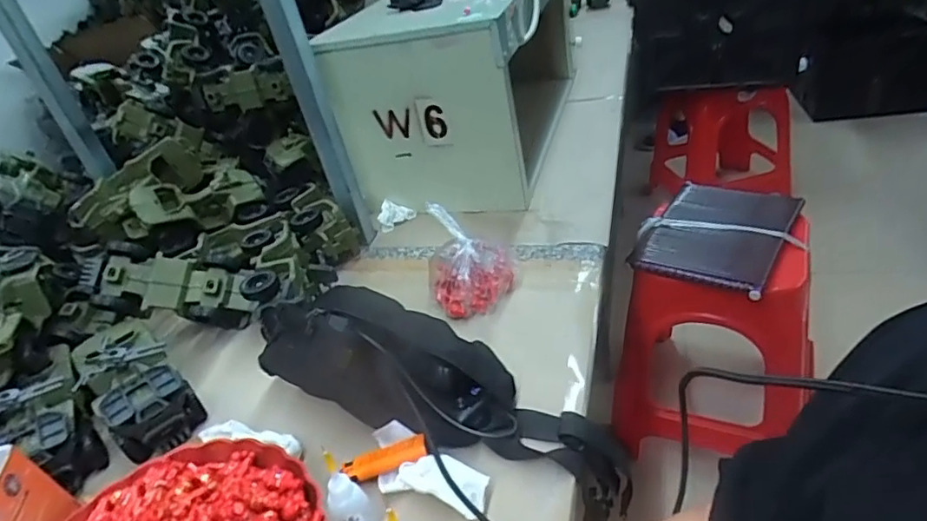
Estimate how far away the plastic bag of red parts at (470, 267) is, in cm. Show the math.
Edges: (448, 211), (448, 317)
Physical size ≈ 12.3 cm
Size in pixels = 317 − 211 = 106 px
Focal length ≈ 560 px
Distance from the camera = focal length × physical size / size in pixels = 560 × 12.3 / 106 = 65.0 cm
